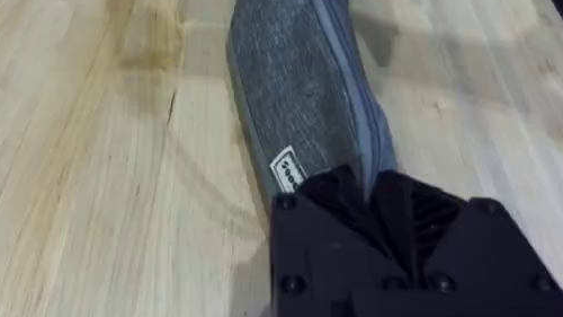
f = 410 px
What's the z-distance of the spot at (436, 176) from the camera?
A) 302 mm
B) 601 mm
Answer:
A)
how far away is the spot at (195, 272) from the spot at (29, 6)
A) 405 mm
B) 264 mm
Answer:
B)
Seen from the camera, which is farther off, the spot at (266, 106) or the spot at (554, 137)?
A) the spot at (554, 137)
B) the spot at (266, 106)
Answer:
A)
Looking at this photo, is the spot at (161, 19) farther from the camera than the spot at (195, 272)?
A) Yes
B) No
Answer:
A)
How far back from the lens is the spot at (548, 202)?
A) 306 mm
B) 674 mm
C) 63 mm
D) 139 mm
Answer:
A)
